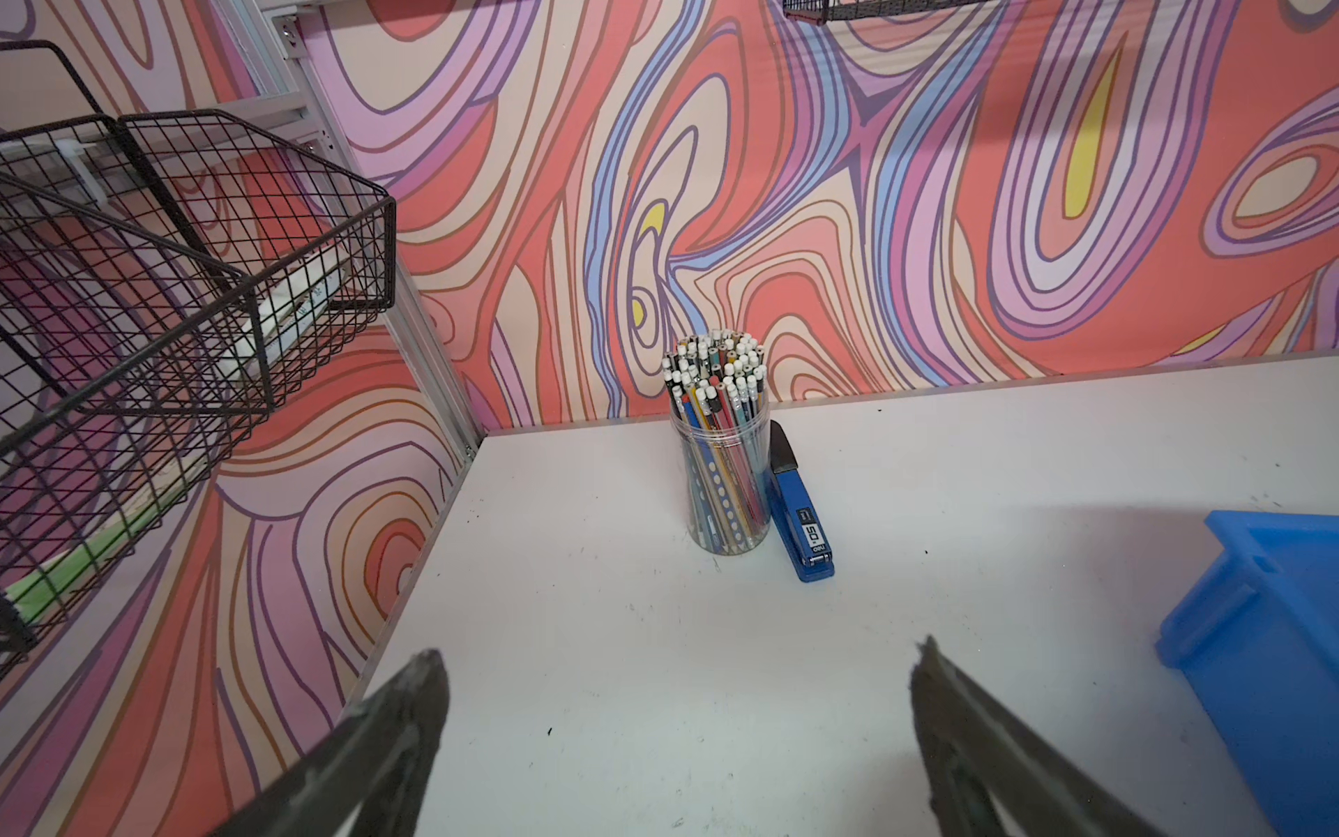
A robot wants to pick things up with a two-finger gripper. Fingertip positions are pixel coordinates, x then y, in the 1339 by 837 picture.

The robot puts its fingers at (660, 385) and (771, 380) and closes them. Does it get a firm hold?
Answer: Yes

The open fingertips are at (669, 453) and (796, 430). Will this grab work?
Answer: No

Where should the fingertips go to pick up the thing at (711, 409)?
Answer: [[659, 390], [772, 383]]

